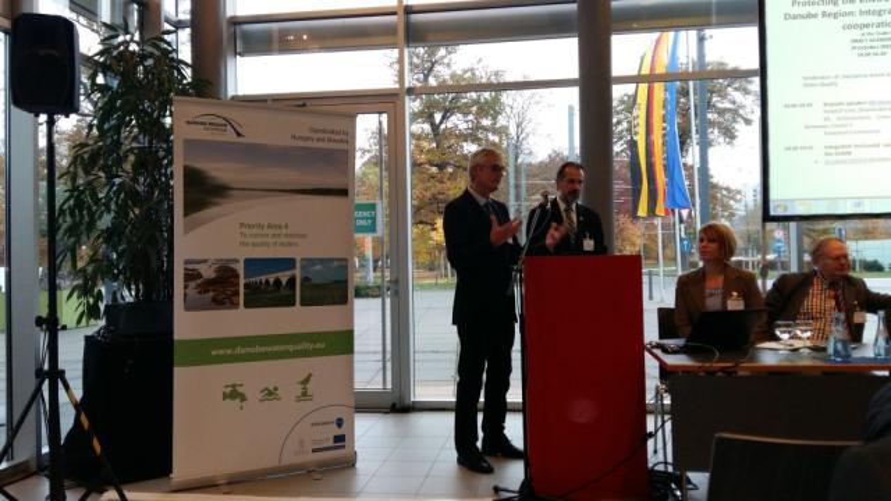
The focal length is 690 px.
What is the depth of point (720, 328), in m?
3.061
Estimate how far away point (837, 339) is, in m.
2.873
